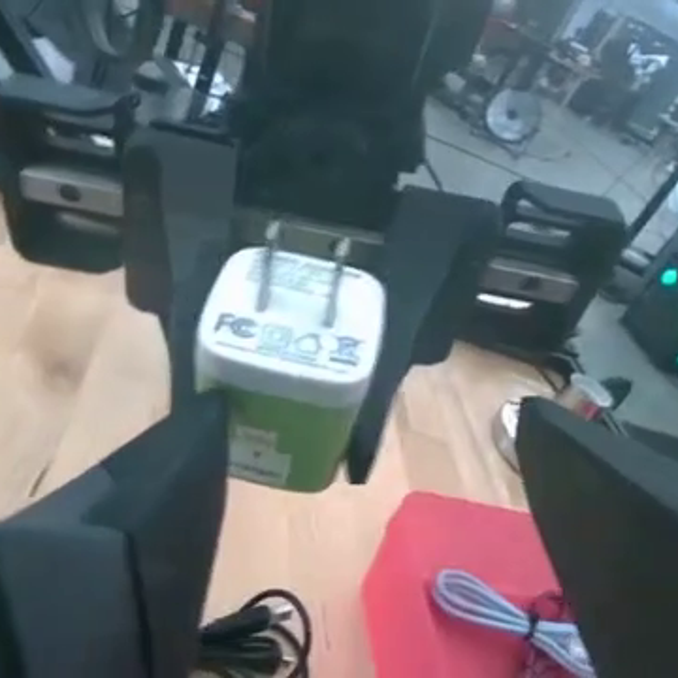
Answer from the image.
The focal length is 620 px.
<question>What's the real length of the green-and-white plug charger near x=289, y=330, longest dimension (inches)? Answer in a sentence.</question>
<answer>The maximum extent of the green-and-white plug charger near x=289, y=330 is roughly 1.9 in.</answer>
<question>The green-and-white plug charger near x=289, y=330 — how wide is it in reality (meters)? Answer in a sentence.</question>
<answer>The green-and-white plug charger near x=289, y=330 is roughly 0.031 m across.</answer>
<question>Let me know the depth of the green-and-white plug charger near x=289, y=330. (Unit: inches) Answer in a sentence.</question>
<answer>The distance between the lens and the green-and-white plug charger near x=289, y=330 is 4.4 in.</answer>
